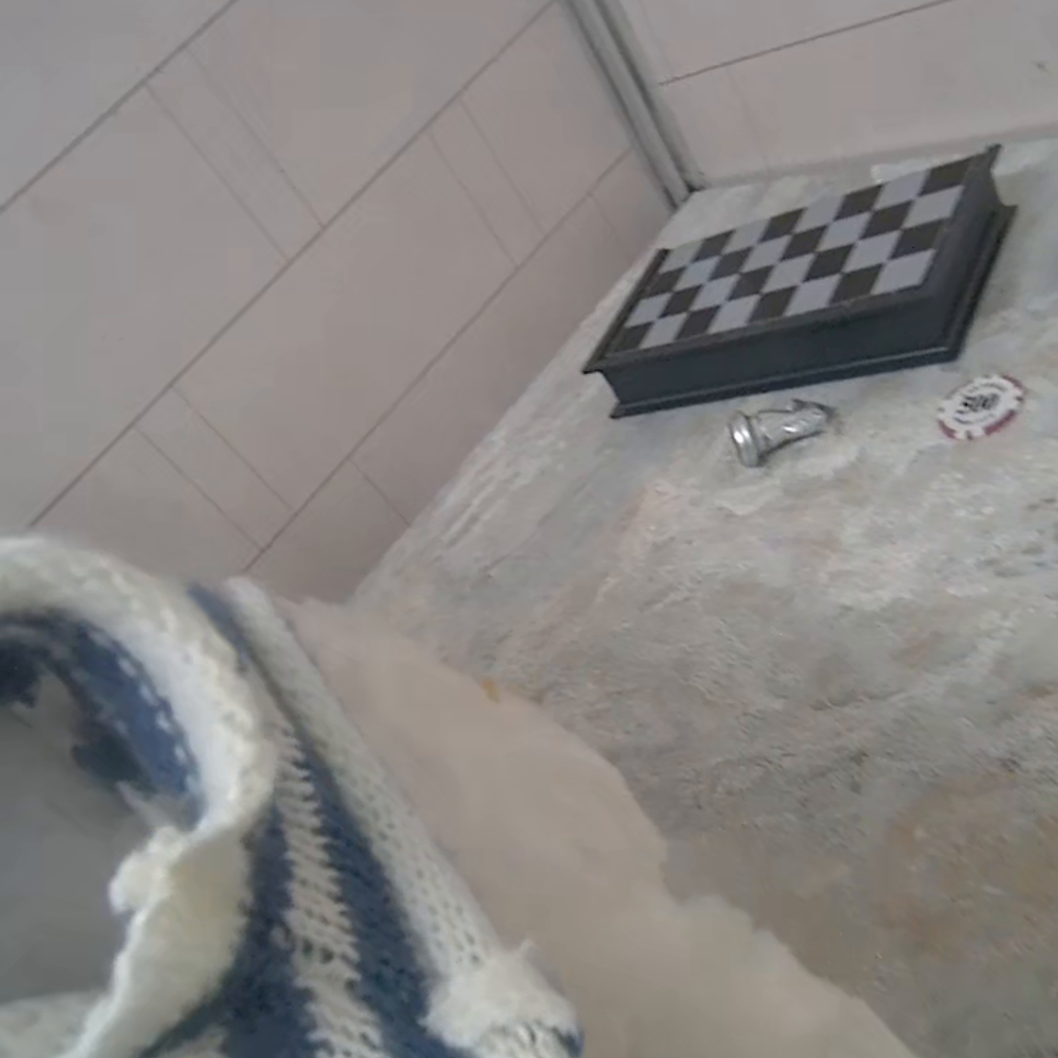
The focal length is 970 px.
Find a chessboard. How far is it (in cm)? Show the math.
Pixel: (839, 290)
Edges: (584, 366), (1000, 244)
Apparent size = sqrt((1000 - 584)^2 + (366 - 244)^2) = 434 px
Real size ≈ 26.2 cm
Depth = focal length * real size / apparent size = 970 * 26.2 / 434 = 58.6 cm
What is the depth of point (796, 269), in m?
0.580
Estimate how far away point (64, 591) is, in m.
0.102
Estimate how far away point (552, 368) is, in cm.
77.1
